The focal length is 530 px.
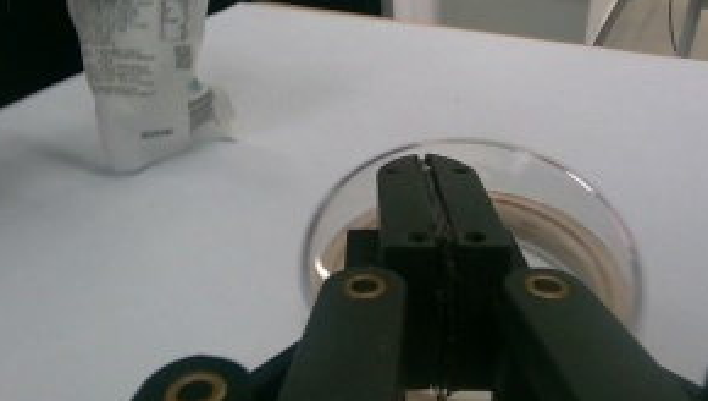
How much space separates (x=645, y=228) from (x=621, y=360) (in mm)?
242

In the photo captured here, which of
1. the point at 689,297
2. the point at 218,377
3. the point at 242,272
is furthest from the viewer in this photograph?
the point at 242,272

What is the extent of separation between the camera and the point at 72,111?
1.456ft

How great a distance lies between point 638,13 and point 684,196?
211.9cm

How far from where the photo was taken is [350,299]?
2.74 inches

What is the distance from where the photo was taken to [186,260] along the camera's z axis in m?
0.291

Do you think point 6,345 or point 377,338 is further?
point 6,345

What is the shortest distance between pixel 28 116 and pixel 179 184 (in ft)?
0.639

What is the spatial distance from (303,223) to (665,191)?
0.202m

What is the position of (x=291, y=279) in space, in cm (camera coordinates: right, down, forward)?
(-3.1, 3.9, 27.0)

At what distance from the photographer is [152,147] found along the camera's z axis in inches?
14.18

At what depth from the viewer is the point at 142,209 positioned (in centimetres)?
33.0

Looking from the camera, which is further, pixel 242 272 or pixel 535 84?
pixel 535 84

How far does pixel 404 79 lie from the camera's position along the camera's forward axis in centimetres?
43.1

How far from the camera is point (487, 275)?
0.081m

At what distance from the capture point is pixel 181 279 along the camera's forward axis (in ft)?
0.916

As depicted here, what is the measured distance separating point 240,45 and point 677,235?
42.2cm

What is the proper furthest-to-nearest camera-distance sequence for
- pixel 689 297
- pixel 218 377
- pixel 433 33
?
pixel 433 33 > pixel 689 297 > pixel 218 377

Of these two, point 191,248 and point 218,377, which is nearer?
point 218,377

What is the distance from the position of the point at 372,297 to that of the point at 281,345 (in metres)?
0.181

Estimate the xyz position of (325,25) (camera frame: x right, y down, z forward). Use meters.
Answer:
(-0.029, -0.183, 0.547)

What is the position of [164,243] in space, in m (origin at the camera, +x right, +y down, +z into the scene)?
(-0.105, 0.024, 0.303)

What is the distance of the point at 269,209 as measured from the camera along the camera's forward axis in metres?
0.318
